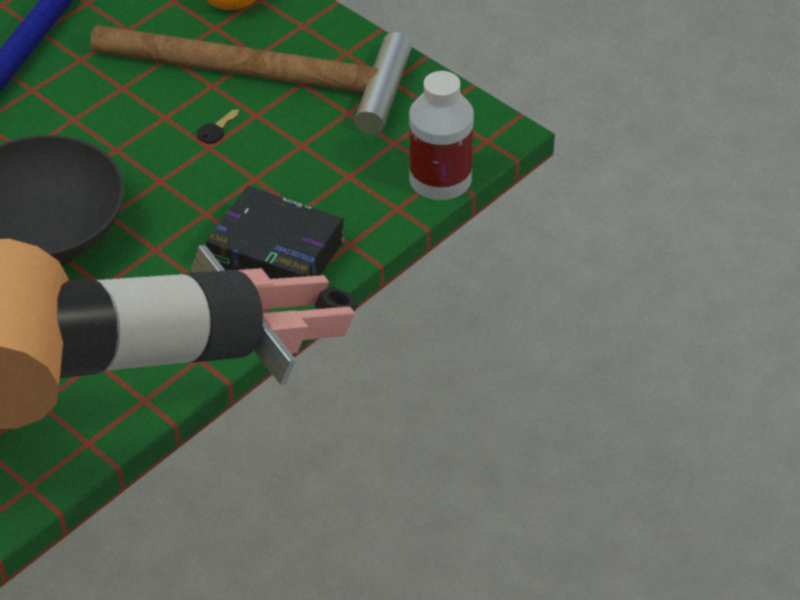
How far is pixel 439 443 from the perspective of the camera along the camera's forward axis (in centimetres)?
267.7

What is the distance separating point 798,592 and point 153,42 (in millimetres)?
1212

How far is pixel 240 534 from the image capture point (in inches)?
101.42

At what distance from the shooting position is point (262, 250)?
158.9cm

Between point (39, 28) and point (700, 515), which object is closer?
point (39, 28)

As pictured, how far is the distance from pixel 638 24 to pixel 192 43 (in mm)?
1635

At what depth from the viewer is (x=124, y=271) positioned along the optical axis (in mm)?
1613

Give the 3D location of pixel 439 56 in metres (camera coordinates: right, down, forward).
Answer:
(0.065, -0.403, 3.221)

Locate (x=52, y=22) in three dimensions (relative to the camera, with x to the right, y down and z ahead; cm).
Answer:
(-32.3, -25.8, 180.7)

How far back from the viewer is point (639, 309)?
9.324 ft

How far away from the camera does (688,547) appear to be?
2.559 m

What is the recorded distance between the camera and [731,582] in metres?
2.522

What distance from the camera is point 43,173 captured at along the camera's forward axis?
167.1 cm

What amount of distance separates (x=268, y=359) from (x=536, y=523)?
1.284 m

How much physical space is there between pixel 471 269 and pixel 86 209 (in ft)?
4.256

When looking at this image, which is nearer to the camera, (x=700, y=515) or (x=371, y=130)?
(x=371, y=130)

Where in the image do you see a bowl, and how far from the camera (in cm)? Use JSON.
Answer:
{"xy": [58, 194], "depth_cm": 166.7}

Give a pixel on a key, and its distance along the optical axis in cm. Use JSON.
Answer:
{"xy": [215, 129], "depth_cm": 172.3}

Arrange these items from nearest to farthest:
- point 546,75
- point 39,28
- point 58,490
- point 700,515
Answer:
point 58,490
point 39,28
point 700,515
point 546,75
